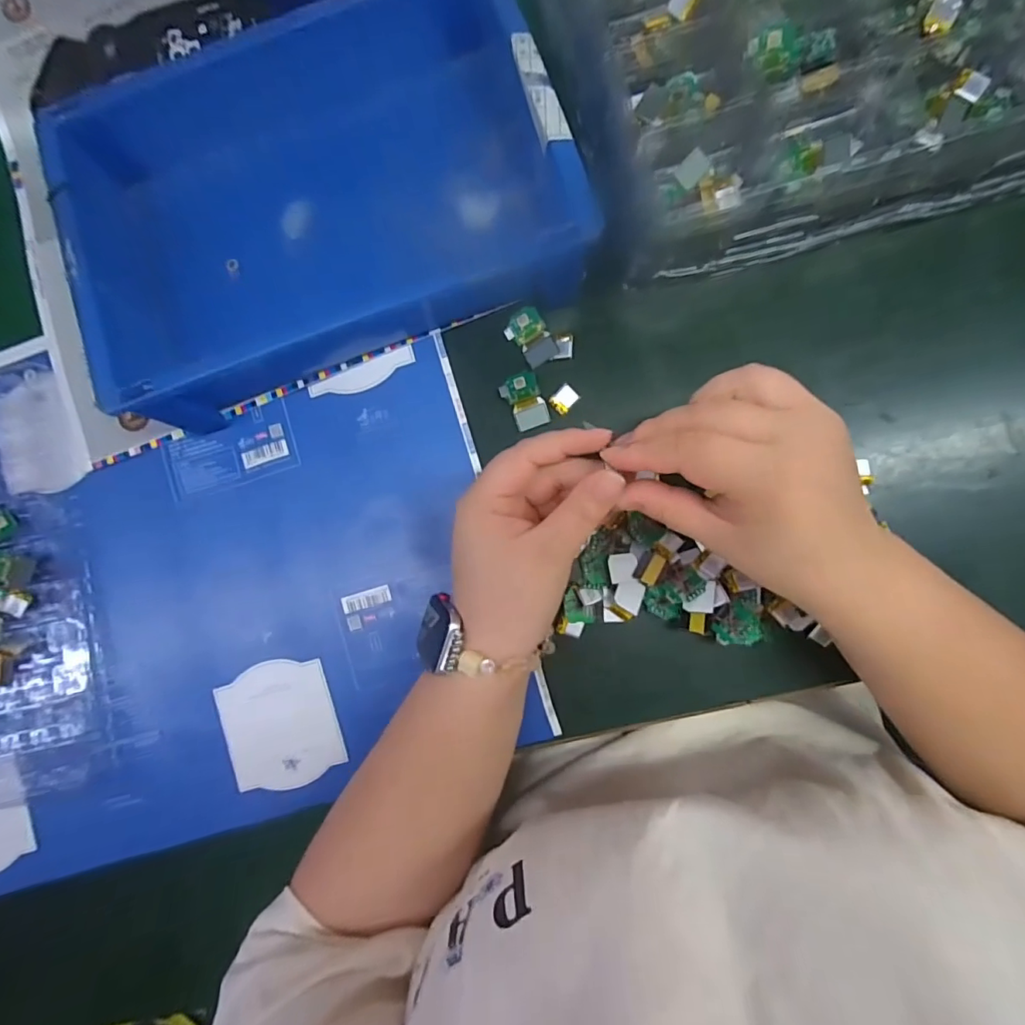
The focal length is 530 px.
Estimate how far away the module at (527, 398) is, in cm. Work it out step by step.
Opposite edges: (513, 375), (536, 429)
Physical size ≈ 3.9 cm
Apparent size = √((536 - 513)² + (429 - 375)²) = 59 px
Depth = focal length · physical size / apparent size = 530 · 3.9 / 59 = 35.0 cm
